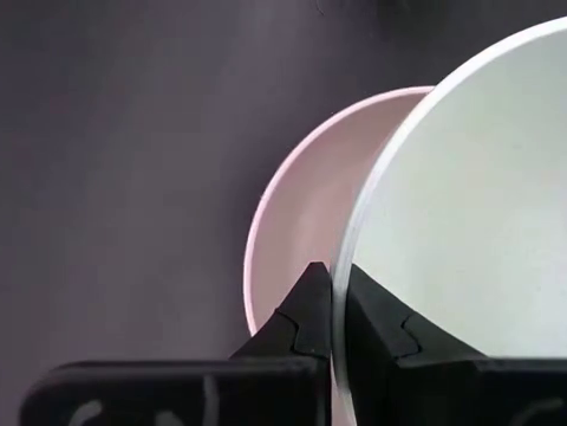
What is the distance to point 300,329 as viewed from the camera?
67mm

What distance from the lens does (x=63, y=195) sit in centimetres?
31.5

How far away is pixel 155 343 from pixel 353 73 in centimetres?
28.6

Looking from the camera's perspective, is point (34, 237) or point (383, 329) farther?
point (34, 237)

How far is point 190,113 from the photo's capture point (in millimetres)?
318

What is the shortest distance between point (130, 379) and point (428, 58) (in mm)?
359

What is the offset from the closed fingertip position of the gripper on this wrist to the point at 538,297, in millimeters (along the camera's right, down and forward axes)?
(77, 10, 23)

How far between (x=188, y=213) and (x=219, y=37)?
0.147 metres

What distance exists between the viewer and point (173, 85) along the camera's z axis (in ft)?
1.034

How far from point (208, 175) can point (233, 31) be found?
0.393ft

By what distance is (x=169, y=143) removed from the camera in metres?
0.318

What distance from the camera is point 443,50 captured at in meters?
0.330

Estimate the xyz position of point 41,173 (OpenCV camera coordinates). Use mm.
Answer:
(-194, -32, 312)

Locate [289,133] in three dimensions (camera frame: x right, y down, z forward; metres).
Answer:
(0.006, -0.068, 0.325)

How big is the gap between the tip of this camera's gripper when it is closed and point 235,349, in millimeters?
253

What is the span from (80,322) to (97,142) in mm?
149

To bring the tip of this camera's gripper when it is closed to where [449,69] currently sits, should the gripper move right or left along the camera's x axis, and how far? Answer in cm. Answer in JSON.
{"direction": "right", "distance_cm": 13.2}

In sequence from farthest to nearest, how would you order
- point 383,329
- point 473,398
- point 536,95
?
1. point 536,95
2. point 383,329
3. point 473,398

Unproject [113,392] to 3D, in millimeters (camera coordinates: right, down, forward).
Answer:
(-16, 17, 36)

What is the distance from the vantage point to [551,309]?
0.132 meters

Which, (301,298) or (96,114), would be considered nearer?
(301,298)

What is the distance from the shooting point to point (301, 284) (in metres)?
0.090

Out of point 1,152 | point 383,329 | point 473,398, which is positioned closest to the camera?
point 473,398

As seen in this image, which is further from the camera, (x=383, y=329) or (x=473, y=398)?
(x=383, y=329)

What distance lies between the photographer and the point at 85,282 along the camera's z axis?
0.321 m

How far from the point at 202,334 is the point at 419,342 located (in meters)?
0.297

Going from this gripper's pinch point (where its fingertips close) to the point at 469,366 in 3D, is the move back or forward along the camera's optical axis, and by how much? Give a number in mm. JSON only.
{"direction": "back", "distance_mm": 72}
